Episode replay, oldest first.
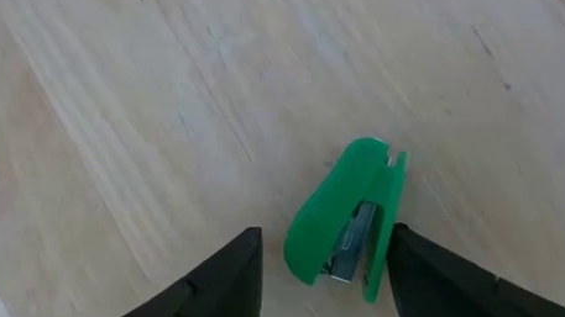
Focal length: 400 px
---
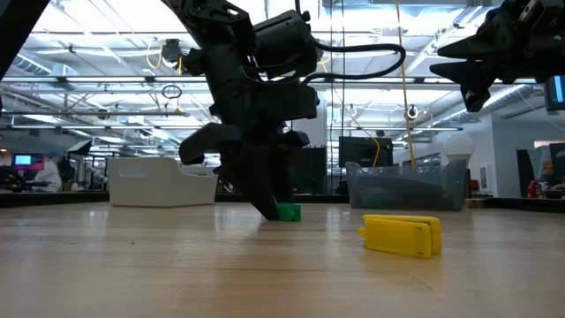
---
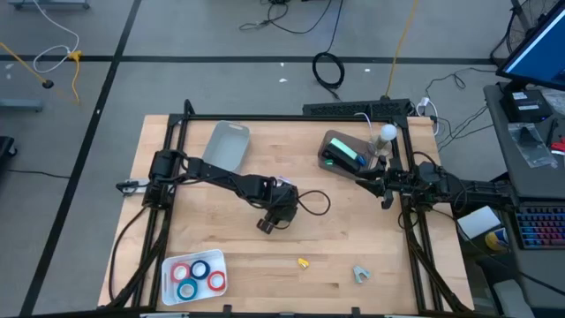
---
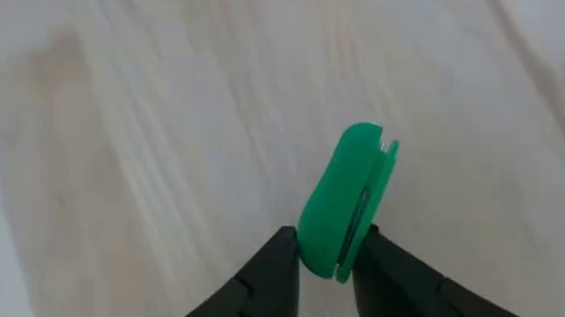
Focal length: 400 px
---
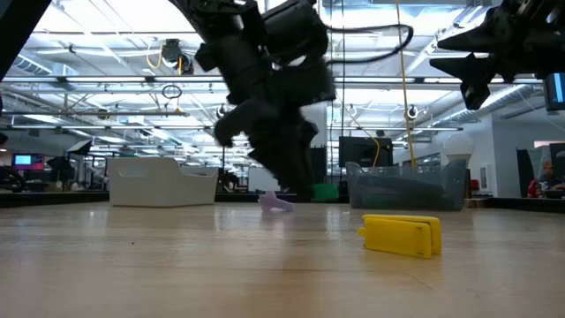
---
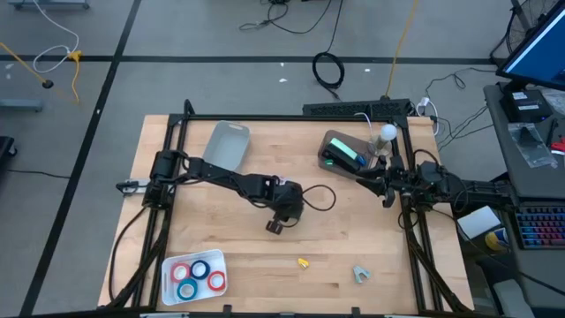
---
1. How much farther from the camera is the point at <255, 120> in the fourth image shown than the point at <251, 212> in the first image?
1.2 in.
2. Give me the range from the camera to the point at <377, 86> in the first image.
About 4.1 in.
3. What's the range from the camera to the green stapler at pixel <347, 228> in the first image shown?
About 3.7 in.
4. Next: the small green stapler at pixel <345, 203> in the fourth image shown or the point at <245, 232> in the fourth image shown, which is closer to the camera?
The small green stapler at pixel <345, 203> in the fourth image shown.
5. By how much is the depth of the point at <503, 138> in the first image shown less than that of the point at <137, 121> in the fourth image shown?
1.8 in.
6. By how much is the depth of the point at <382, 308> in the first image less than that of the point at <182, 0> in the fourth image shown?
1.9 in.
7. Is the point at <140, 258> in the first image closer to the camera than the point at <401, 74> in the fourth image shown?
Yes.
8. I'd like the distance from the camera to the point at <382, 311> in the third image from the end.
About 3.1 in.
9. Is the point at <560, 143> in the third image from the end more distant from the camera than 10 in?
No.
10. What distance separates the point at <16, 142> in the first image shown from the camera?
About 4.7 in.
